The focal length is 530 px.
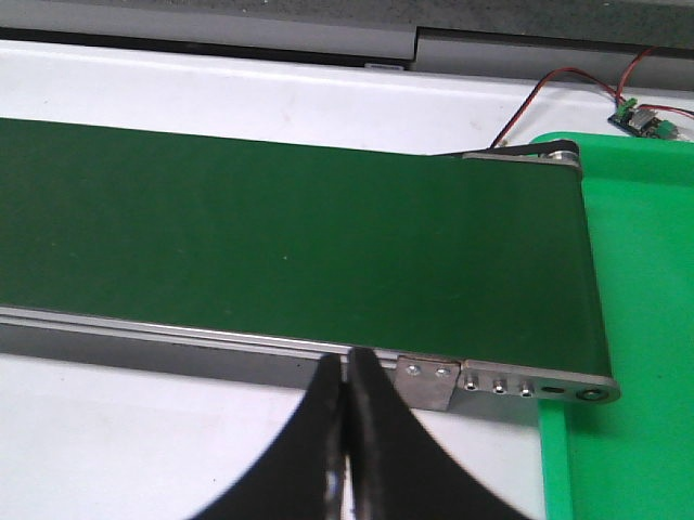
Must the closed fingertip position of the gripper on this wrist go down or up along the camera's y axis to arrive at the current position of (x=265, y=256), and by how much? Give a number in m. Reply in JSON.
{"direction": "up", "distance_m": 0.027}

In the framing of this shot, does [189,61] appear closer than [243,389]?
No

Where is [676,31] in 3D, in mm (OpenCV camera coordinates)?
(280, -181, 452)

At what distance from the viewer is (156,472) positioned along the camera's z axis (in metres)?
0.315

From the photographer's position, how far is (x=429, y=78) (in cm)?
52.9

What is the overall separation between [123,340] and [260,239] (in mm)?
98

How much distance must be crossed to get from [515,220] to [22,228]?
30.7 centimetres

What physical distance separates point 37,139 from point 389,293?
27.2 cm

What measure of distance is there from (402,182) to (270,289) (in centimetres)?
11.7

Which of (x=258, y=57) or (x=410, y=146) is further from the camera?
(x=258, y=57)

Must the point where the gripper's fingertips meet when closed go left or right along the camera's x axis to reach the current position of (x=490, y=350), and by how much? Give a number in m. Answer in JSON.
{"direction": "right", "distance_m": 0.075}

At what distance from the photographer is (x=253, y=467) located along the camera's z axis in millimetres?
72

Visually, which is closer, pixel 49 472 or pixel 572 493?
pixel 572 493

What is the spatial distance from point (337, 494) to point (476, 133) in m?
0.456

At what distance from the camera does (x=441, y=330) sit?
292mm

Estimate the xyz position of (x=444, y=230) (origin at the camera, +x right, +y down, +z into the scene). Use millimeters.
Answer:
(63, -11, 333)

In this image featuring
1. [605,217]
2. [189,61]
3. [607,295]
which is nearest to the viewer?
[607,295]

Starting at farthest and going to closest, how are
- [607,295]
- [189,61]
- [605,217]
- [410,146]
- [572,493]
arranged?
[189,61]
[410,146]
[605,217]
[607,295]
[572,493]

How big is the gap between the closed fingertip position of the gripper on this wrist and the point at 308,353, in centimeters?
17.8

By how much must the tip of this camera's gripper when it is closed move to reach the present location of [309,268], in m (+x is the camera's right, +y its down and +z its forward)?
(-0.023, -0.020, 0.201)

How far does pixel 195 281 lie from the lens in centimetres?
31.1

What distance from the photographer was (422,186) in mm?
354

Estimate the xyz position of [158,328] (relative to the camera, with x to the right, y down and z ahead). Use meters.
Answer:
(-0.102, 0.045, 0.296)

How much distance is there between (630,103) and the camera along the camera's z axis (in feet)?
1.594

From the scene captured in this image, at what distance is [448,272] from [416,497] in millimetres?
257

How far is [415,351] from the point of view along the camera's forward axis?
285 mm

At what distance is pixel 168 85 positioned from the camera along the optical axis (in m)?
0.525
